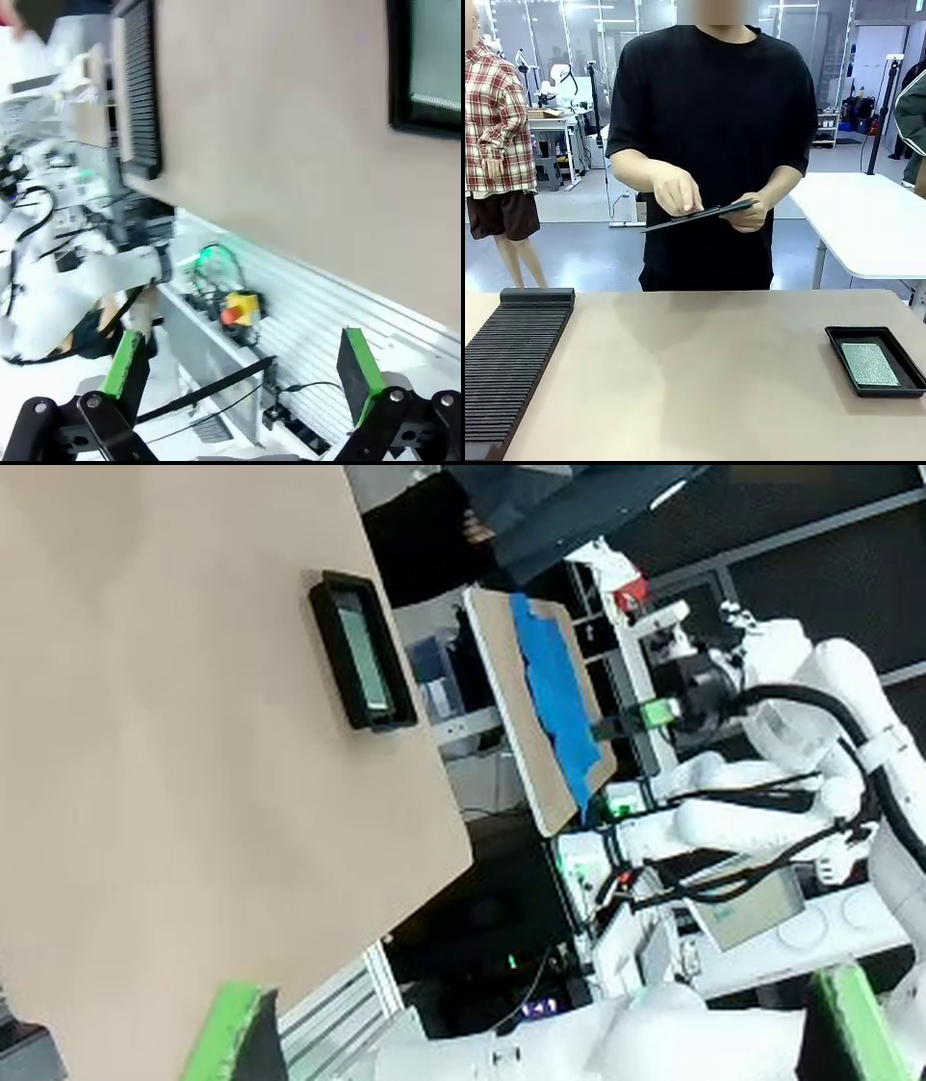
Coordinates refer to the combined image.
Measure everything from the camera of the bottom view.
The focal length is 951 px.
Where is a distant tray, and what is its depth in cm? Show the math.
Location: (339, 650)
Edges: (338, 574), (386, 730)
Size in the image = sqrt((386 - 338)^2 + (730 - 574)^2) = 163 px
Physical size: about 18.9 cm
Distance from the camera = focal length * physical size / size in the image = 951 * 18.9 / 163 = 110.3 cm
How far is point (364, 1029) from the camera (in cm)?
111.1
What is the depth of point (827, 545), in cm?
474.6
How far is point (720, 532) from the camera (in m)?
4.847
